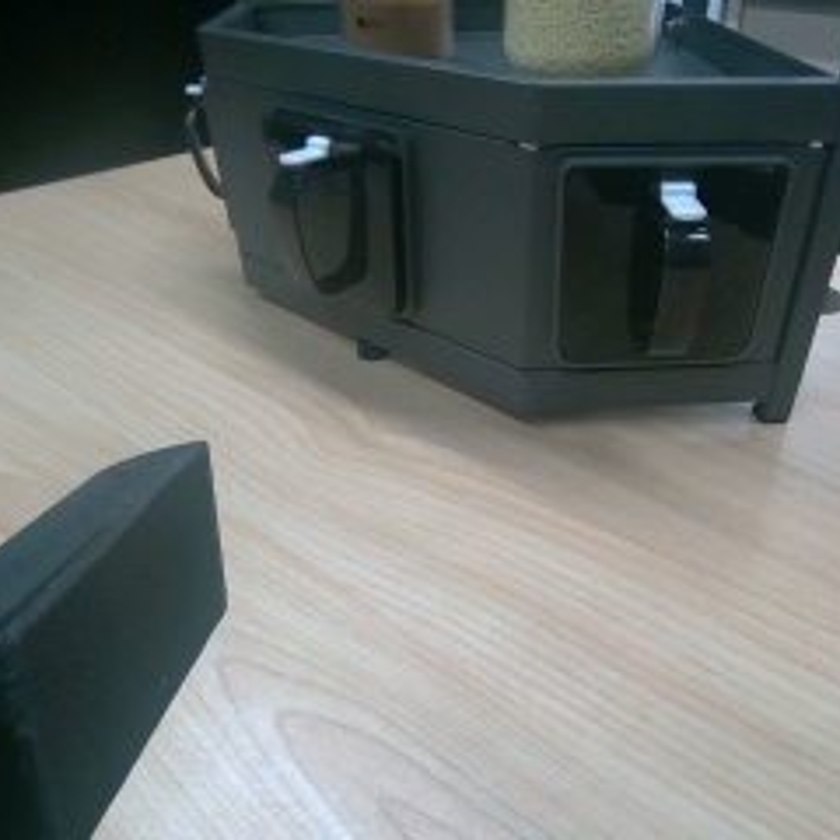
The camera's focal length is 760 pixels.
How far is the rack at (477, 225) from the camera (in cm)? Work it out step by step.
Real span ≈ 14.8 cm
Edges: (554, 78), (554, 411)
Span in pixels = 411 - 78 = 333 px
Distance = focal length × real span / span in pixels = 760 × 14.8 / 333 = 33.8 cm
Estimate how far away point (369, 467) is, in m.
0.34
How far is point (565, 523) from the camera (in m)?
0.31
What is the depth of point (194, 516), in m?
0.09
